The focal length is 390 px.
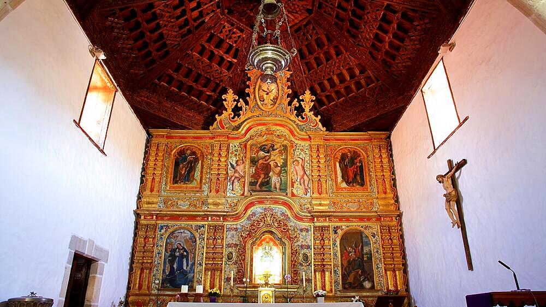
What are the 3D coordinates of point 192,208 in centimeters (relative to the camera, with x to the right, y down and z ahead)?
(-232, 158, 1130)

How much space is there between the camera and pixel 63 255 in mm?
7383

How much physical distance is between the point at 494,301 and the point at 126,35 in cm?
894

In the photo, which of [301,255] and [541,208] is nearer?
[541,208]

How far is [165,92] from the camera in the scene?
11.8 meters

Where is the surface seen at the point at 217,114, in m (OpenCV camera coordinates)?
(-1.82, -1.25, 12.76)

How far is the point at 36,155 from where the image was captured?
654cm

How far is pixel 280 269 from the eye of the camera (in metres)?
10.8

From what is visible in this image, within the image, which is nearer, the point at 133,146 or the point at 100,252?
the point at 100,252

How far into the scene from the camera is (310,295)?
10.3 metres

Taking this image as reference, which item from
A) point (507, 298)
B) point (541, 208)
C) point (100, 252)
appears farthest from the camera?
point (100, 252)

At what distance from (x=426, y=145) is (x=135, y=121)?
7947 mm

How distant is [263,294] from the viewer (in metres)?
9.89

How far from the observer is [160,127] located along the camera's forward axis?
40.5 feet

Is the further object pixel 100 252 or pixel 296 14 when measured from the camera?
pixel 296 14

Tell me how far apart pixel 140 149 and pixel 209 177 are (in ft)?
7.32

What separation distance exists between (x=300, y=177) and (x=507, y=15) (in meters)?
6.94

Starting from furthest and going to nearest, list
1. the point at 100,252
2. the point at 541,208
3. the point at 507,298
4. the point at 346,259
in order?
the point at 346,259, the point at 100,252, the point at 541,208, the point at 507,298

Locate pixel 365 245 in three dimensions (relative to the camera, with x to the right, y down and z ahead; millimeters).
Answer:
(2569, 2569, 10969)

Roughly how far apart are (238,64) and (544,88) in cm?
843

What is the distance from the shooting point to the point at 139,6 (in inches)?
349

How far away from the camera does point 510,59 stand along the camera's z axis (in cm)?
627

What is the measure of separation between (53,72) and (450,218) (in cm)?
813
